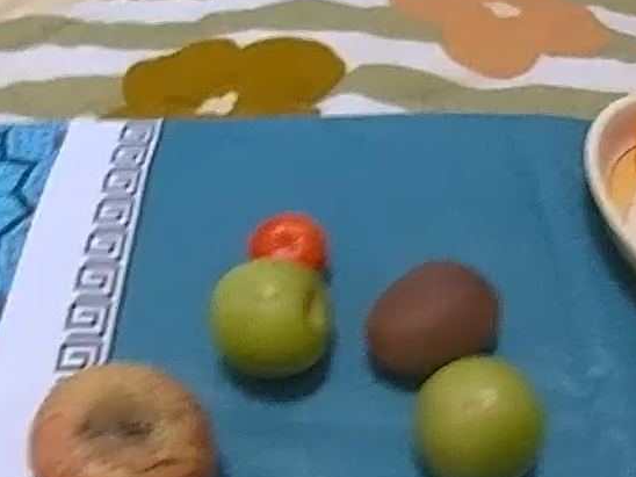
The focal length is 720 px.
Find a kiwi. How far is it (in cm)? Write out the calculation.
Pixel: (439, 313)
Edges: (368, 346), (494, 291)
Apparent size = sqrt((494 - 368)^2 + (346 - 291)^2) = 137 px
Actual size: about 6.2 cm
Depth = focal length * actual size / apparent size = 720 * 6.2 / 137 = 32.6 cm
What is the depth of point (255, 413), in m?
0.313
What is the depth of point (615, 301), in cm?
33.7
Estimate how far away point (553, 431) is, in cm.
29.6
